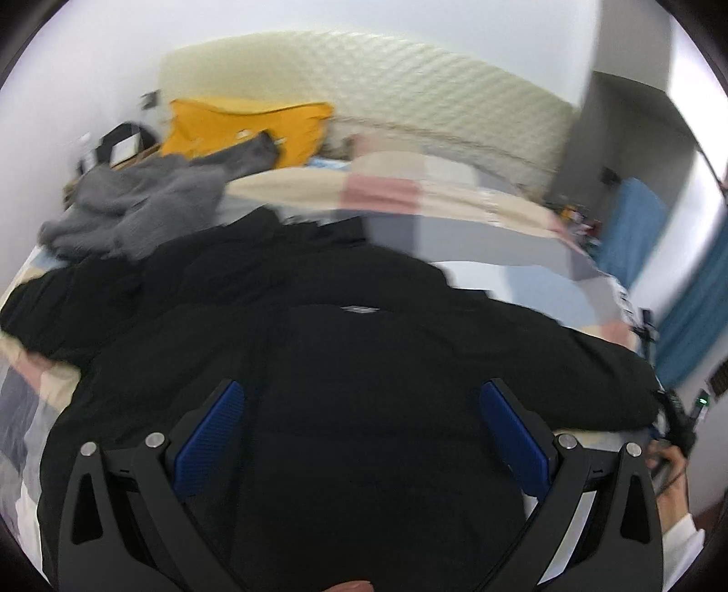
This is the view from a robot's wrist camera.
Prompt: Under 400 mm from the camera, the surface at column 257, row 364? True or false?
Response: true

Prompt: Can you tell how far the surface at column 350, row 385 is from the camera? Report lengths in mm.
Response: 243

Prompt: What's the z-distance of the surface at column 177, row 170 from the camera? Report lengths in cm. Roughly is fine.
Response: 57

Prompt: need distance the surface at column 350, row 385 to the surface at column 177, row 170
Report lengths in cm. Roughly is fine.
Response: 71

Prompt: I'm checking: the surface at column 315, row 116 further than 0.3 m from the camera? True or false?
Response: true

